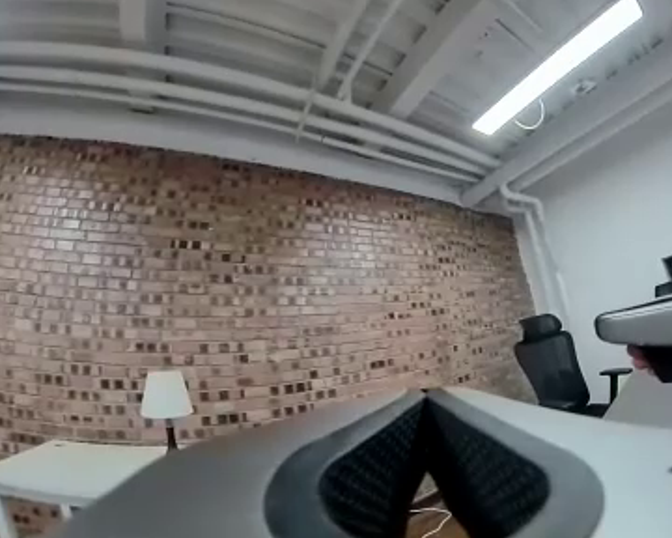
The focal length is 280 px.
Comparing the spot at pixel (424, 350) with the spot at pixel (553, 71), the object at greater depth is the spot at pixel (424, 350).
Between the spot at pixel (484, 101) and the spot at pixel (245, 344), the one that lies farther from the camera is the spot at pixel (484, 101).
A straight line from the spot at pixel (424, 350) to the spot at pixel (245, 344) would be 1.2 metres long.
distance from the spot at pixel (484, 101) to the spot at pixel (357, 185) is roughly 1.3 metres
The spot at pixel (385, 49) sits 1.5 metres from the camera.
